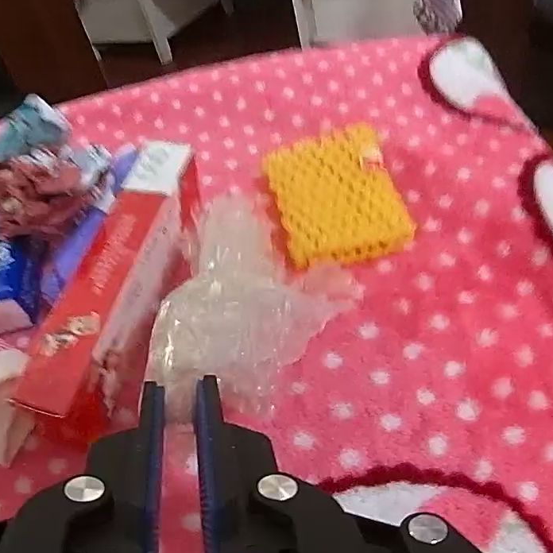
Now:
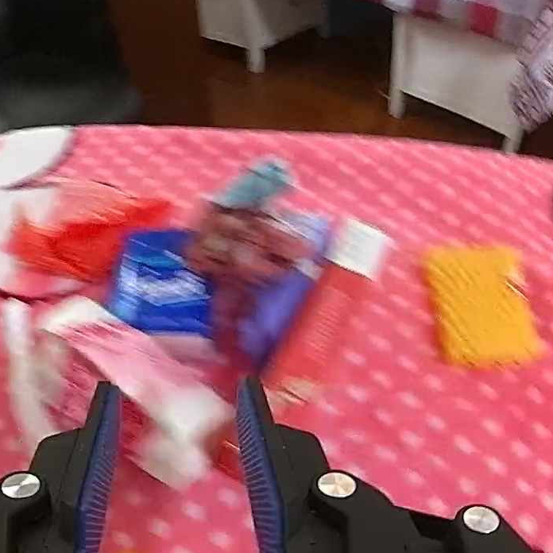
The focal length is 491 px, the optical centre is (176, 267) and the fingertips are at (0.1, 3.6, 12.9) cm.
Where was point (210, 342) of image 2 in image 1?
[18, 303]
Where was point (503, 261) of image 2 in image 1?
[357, 143]
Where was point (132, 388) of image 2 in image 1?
out of view
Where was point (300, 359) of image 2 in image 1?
[84, 295]
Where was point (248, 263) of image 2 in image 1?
[22, 210]
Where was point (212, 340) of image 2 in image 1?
[23, 303]
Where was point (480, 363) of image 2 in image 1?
[338, 259]
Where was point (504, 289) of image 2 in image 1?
[362, 172]
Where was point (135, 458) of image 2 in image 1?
out of view
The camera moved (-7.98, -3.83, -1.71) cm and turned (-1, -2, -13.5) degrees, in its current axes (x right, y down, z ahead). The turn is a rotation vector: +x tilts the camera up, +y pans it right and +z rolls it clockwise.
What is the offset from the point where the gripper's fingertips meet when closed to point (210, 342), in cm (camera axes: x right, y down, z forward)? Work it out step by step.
In image 1: (18, 303)
Lens distortion: small
Corrected for the turn = (18, 303) rotated by (1, 2, 13.5) degrees = (34, 259)
Shift in x = 34 − 210 = -176 px
Pixels from centre = 34 − 176 = -142 px
Depth = (focal length × move right − pixels from centre × move ahead) ÷ shift = (491 × (-7.98) − (-142) × (-1.71)) ÷ (-176) = (-3918.18 − 242.82) ÷ (-176) = -4161 ÷ (-176) = 23.6 cm
Right of the camera = (x − centre x) × depth ÷ focal length = (210 − 176) × 23.6 ÷ 491 = 1.6 cm
Down from the camera = (y − centre y) × depth ÷ focal length = (342 − 267) × 23.6 ÷ 491 = 3.6 cm
Offset = (right, down, depth) − fingertips = (1.6, 3.6, 23.6) − (0.1, 3.6, 12.9) = (1.5, 0.0, 10.7) cm
Would closing now pinch that exact spot? no
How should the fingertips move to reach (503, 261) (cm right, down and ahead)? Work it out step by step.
In image 1: (357, 143)
Lens distortion: too large to triangulate
Estimated depth ≈ 23.7 cm
Right of the camera ≈ 18.8 cm
Down from the camera ≈ -0.4 cm
Offset = (right, down, depth) − fingertips = (18.8, -0.4, 23.7) − (0.1, 3.6, 12.9) = (18.7, -4.0, 10.8) cm
Would closing now pinch that exact spot? no
